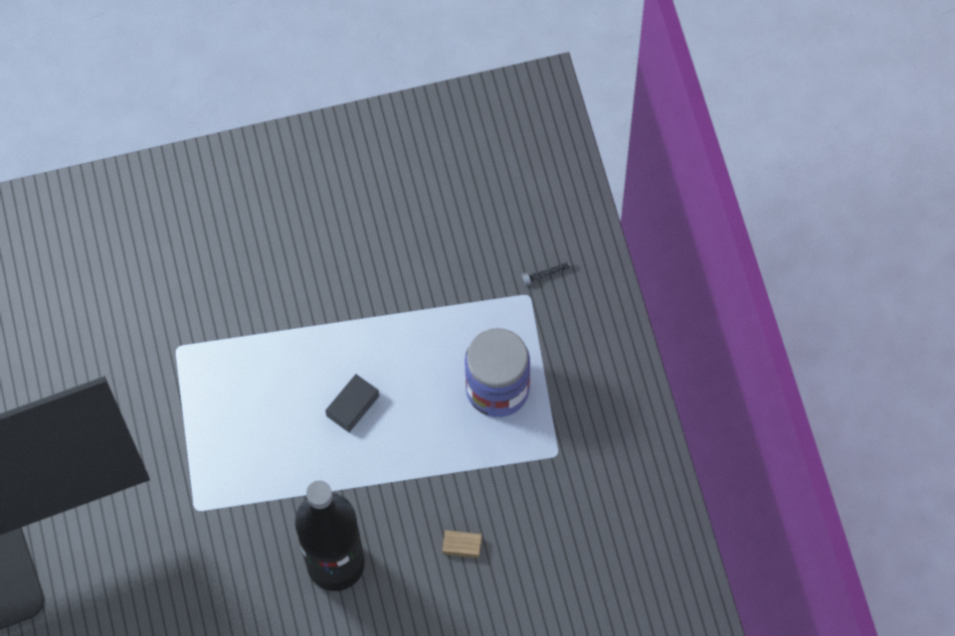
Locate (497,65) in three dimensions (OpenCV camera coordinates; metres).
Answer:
(0.037, -0.465, 4.435)

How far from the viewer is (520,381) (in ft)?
10.219

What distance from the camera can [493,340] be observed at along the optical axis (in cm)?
311.6

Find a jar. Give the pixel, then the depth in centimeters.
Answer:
[497, 373], 310.0 centimeters

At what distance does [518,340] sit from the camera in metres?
3.116

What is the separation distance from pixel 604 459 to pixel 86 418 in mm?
733

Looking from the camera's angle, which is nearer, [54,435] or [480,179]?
[54,435]

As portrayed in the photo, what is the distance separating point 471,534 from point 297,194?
549 mm

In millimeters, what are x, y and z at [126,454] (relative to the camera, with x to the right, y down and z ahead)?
(-429, 167, 2951)

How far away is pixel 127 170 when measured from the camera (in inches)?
131.89

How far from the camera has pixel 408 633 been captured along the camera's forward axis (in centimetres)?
310.0

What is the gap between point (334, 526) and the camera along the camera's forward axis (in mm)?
2923

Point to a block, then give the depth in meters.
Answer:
[462,544], 3.128 meters

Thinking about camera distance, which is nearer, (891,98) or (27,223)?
(27,223)

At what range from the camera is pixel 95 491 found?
3.022 metres

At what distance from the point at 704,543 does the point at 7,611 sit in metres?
0.905

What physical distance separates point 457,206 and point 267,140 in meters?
0.284

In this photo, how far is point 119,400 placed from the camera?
3223 millimetres
